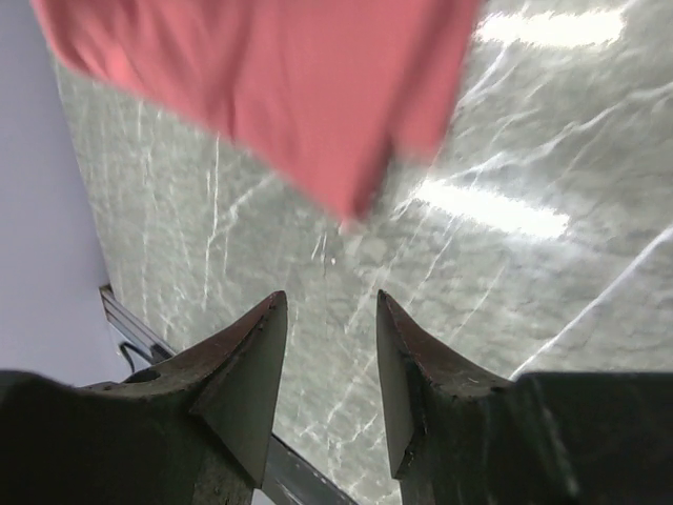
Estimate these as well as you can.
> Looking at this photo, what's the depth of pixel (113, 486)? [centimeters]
4.7
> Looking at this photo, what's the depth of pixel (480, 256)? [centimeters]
22.5
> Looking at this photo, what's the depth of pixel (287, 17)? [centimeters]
24.1
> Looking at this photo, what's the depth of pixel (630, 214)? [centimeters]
17.2
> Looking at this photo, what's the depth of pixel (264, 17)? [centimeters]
25.3
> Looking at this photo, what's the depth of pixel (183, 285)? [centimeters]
49.9
